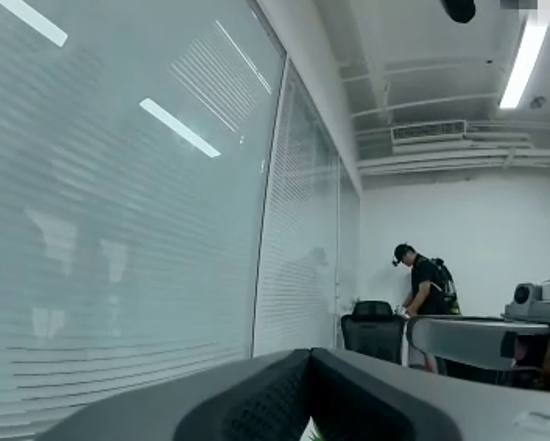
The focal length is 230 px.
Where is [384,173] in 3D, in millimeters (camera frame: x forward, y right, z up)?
(2879, 1430, 639)

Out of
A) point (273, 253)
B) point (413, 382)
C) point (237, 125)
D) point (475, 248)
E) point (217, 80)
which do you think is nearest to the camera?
point (413, 382)

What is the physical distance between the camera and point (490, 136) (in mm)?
2131

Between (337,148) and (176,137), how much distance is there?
1.69m

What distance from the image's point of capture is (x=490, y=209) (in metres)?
2.32

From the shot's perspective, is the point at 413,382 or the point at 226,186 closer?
the point at 413,382

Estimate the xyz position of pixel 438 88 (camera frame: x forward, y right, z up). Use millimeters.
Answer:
(2172, 1865, 1615)

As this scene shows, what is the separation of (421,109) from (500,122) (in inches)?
42.74

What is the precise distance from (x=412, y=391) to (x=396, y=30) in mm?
2724

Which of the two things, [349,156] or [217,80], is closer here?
[217,80]

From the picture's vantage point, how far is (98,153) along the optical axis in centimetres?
41.4

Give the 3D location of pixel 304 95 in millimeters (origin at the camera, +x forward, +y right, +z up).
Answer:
(1421, 172, 808)

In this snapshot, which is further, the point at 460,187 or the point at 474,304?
the point at 460,187

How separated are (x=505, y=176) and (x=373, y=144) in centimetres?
200.3

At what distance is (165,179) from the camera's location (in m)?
0.56

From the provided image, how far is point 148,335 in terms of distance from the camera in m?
0.48

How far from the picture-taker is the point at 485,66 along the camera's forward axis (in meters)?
1.69

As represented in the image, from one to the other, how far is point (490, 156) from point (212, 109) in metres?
3.29

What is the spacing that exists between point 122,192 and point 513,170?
4136mm

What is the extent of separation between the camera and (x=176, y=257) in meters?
0.57

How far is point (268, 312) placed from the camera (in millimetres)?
886

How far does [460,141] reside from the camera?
7.311 feet

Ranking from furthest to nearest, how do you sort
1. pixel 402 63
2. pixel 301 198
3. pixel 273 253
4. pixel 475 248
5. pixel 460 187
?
pixel 460 187 > pixel 475 248 > pixel 402 63 > pixel 301 198 > pixel 273 253
